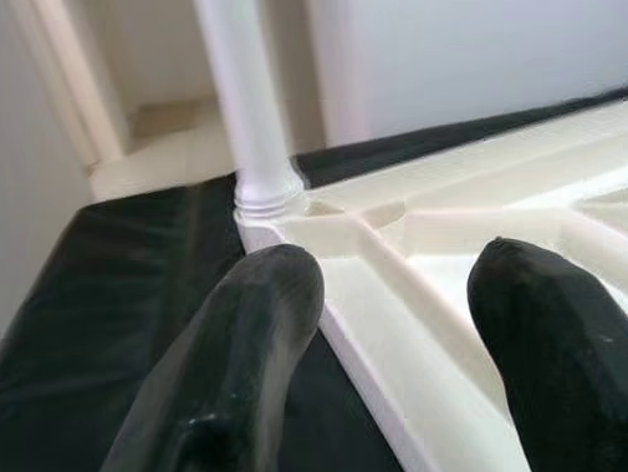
Question: Need depth of point (253,47) from the camera.
1) 448 millimeters
2) 281 millimeters
Answer: 2

Question: How distant is point (558,240) from point (434,130)?
1) 1621 millimeters
2) 464 millimeters
3) 867 millimeters
4) 248 millimeters
Answer: 4

Question: Distance of point (434,130) from camera < 400 millimeters?
1) No
2) Yes
Answer: 1

Question: In this photo, does point (504,137) lie less than 500 millimeters from the point the shot was taken from?
1) Yes
2) No
Answer: 1

